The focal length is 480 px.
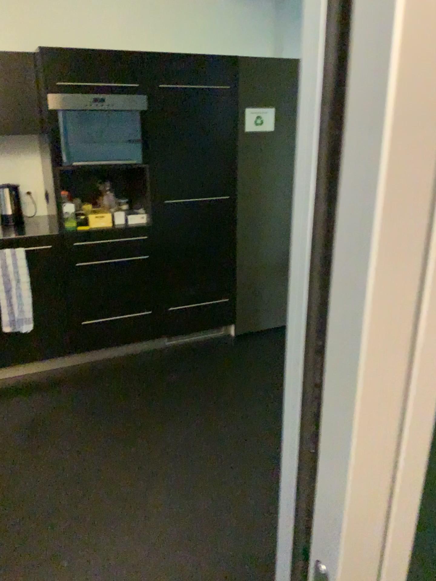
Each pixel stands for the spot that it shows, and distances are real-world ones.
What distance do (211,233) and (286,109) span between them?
3.19 ft

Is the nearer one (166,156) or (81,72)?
(81,72)

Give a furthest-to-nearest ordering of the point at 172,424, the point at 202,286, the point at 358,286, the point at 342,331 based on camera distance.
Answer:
the point at 202,286 > the point at 172,424 > the point at 342,331 > the point at 358,286

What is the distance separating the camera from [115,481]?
2.15 meters

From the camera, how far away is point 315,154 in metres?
0.36

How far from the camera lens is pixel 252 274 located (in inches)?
137

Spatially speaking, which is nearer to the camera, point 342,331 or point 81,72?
point 342,331

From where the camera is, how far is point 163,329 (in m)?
3.32

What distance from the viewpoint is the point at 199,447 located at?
2.38 metres

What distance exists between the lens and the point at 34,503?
2025 mm

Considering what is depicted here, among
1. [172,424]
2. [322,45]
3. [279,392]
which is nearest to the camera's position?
[322,45]

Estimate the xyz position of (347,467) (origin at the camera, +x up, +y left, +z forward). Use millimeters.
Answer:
(-154, -109, 406)

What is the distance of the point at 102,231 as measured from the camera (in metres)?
2.95

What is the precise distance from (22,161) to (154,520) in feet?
7.84

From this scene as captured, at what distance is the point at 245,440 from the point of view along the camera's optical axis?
2422 mm

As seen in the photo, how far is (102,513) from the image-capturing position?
6.48 feet

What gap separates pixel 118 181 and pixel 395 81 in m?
3.24

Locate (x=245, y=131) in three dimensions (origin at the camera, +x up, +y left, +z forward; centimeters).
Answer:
(99, -18, 313)

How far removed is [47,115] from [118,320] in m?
1.30

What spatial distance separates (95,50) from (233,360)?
6.78 ft

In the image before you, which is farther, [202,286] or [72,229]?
[202,286]

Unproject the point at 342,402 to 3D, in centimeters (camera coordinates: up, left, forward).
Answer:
(-10, -10, 40)

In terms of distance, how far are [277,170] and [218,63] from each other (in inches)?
31.1
